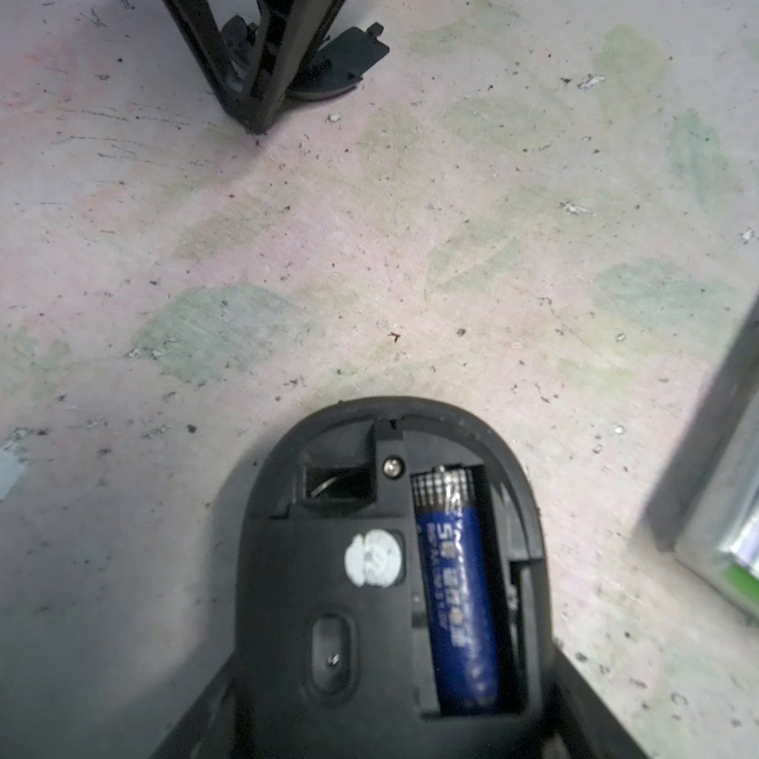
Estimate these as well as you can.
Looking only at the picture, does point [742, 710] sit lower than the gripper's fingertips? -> Yes.
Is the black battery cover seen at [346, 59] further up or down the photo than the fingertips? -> The black battery cover seen at [346, 59] is further up in the photo.
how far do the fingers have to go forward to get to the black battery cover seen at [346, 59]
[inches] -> Roughly 5.1 in ahead of the tips.
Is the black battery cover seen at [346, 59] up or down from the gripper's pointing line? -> It's up in the gripper's frame.
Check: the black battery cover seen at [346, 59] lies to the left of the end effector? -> Yes
